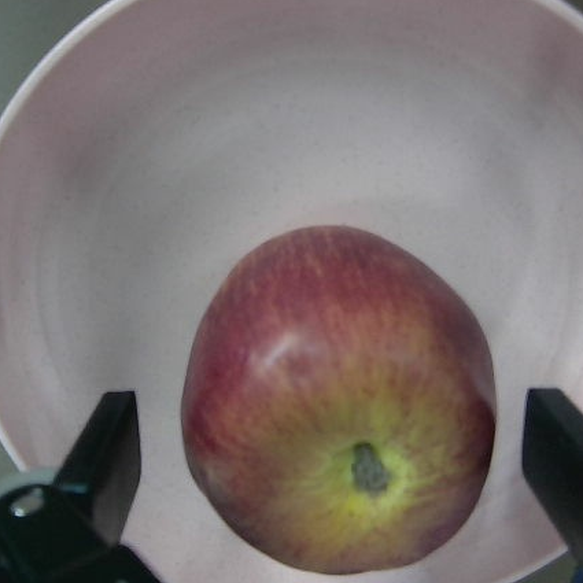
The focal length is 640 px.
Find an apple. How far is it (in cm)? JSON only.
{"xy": [336, 409], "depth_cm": 12.2}
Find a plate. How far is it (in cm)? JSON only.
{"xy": [391, 87], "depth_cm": 16.5}
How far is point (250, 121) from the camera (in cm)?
17.1
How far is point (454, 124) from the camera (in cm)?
16.8
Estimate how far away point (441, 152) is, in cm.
17.3
